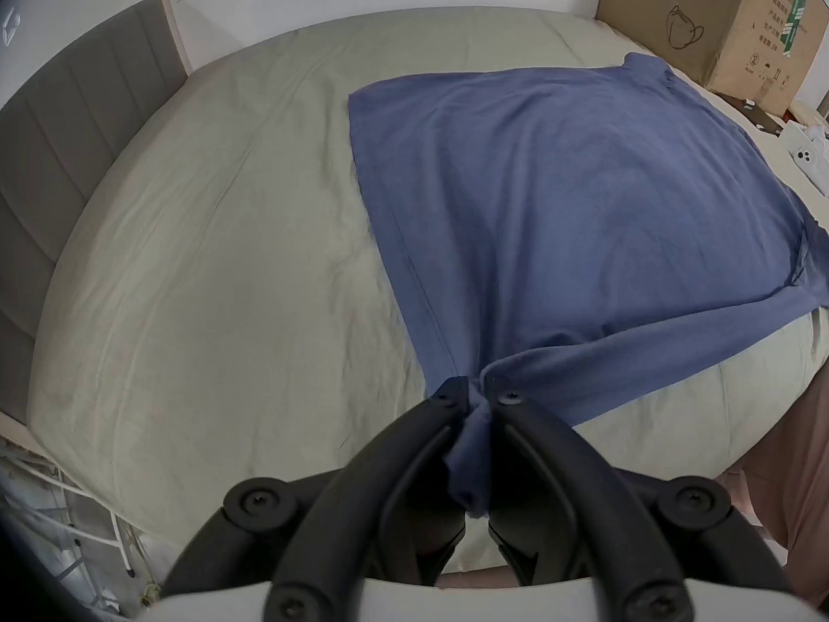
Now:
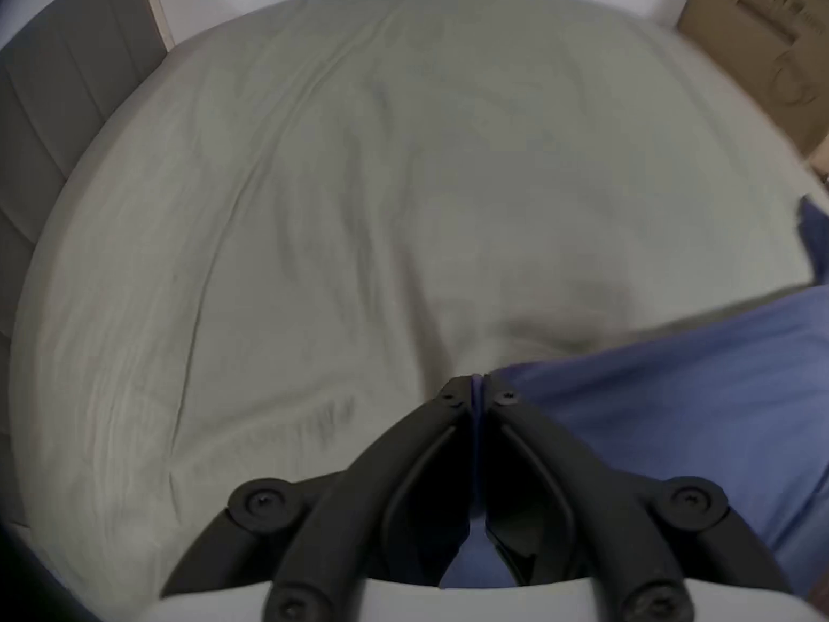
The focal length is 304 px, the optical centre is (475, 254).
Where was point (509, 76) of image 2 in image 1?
[425, 55]
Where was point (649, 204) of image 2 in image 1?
[499, 93]
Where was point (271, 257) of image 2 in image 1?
[292, 131]
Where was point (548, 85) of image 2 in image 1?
[449, 56]
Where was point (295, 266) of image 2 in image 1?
[304, 131]
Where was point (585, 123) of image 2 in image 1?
[467, 68]
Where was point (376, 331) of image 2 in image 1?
[340, 142]
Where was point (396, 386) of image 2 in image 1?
[346, 156]
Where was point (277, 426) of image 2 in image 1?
[284, 182]
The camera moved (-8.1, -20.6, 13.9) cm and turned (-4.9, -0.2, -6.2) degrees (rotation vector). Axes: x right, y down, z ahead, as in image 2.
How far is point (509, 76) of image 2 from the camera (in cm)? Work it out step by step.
Match in image 1: (425, 55)
Lens distortion: too large to triangulate
Estimated depth ≈ 28.4 cm
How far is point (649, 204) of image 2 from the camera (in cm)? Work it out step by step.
Match in image 1: (499, 93)
Lens distortion: too large to triangulate
Estimated depth ≈ 21.7 cm
